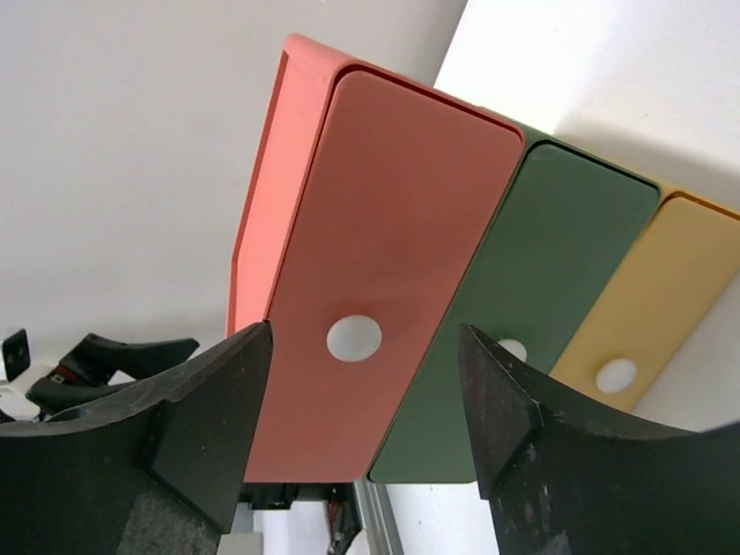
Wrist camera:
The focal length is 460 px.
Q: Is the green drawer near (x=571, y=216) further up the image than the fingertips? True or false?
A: true
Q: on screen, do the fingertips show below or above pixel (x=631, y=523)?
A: above
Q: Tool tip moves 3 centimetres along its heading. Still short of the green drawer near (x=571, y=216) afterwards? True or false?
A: true
